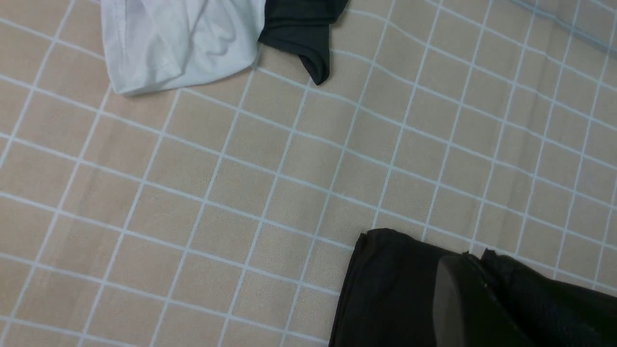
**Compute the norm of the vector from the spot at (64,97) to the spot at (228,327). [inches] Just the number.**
8.3

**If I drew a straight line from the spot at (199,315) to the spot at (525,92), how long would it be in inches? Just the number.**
14.3

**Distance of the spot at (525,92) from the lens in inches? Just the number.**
16.8

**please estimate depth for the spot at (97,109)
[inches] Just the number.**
12.9

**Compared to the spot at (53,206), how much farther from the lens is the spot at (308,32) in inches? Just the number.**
1.9

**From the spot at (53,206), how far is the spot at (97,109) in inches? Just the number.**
3.0

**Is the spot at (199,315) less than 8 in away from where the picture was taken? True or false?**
false

